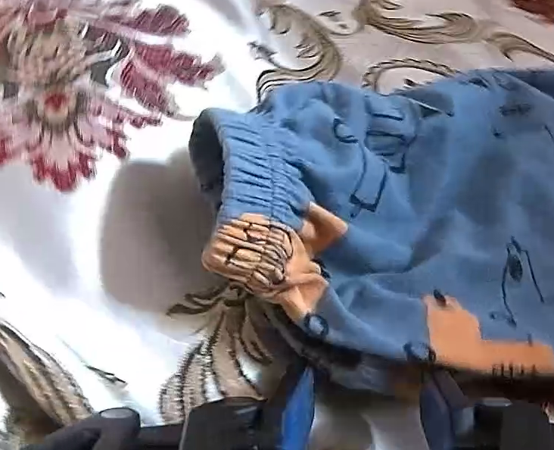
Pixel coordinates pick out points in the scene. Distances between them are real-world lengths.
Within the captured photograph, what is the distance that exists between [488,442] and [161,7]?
0.273 metres

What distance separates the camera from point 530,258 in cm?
19.6

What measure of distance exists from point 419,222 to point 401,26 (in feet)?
0.619

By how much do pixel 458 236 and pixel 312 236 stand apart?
0.057 metres

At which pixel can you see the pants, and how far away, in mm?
(549, 230), 203 mm

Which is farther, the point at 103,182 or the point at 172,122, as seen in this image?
the point at 172,122

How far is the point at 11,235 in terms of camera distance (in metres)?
0.173

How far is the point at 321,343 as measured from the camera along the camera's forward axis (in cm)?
16.5

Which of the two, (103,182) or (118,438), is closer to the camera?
(118,438)

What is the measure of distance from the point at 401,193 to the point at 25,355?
142 mm

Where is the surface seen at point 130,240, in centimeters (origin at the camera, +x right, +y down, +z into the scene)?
(-5.1, 0.5, 19.0)

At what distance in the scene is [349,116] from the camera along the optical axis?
21.5cm

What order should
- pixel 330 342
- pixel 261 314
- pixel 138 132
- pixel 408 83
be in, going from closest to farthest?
1. pixel 330 342
2. pixel 261 314
3. pixel 138 132
4. pixel 408 83

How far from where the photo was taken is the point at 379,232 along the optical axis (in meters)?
0.193

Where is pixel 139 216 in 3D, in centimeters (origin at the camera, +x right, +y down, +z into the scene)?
(-4.9, -0.3, 19.8)

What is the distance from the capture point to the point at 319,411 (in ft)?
0.543

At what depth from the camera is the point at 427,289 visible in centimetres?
17.8

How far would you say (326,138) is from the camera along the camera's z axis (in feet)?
0.678
